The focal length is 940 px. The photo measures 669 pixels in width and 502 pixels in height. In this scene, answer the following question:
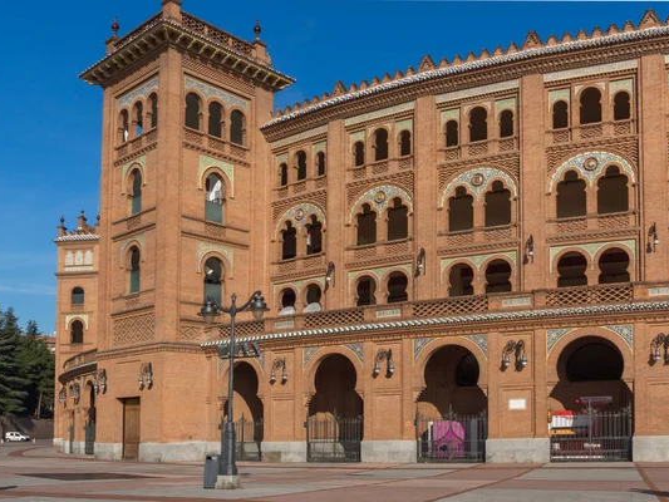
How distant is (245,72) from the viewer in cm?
4544

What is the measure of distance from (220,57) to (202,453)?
59.4 feet

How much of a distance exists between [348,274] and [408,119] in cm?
724

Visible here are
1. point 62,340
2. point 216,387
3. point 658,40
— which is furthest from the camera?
point 62,340

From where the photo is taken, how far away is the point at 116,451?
42.1 meters

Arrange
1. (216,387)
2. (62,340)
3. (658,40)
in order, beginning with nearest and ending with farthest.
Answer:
(658,40)
(216,387)
(62,340)

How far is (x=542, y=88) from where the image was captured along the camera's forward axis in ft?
122

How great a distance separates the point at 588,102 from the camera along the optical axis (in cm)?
3818

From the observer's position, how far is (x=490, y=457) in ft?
108

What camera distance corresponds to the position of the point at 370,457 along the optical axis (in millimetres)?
35803

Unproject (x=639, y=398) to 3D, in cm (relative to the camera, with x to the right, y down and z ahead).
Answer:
(1001, 484, 3091)

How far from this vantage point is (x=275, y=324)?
3993cm

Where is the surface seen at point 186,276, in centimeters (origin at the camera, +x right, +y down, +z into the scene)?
(-655, 114, 4183)

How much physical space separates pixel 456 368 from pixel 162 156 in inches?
625

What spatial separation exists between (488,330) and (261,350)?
423 inches

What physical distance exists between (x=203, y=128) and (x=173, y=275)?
7.19m

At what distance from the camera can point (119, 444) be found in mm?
42259

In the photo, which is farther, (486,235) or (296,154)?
(296,154)

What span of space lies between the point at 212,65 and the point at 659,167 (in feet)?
68.1

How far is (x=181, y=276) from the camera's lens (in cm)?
4158

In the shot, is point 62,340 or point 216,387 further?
point 62,340

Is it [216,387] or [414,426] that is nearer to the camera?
[414,426]

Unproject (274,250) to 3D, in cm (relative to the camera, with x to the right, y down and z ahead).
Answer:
(-288, -3, 4518)
